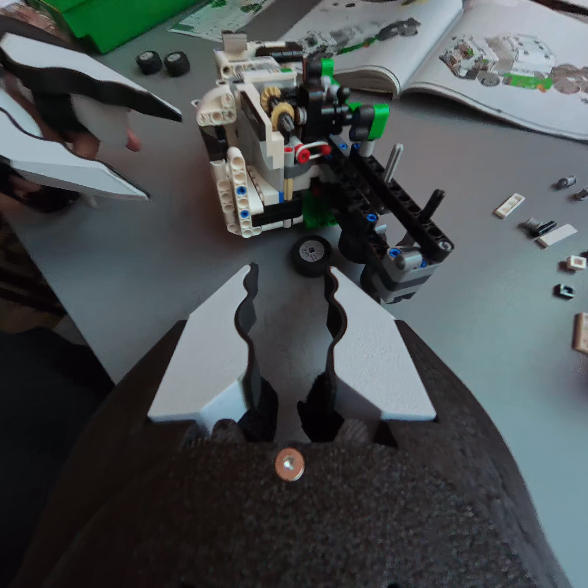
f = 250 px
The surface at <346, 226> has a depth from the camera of 14.9cm.
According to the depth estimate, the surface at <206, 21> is 37.6cm from the camera.
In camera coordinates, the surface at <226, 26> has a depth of 36.3cm.
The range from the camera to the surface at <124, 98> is 17.2cm.
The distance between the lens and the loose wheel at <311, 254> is 17.6cm.
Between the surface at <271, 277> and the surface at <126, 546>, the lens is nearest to the surface at <126, 546>.
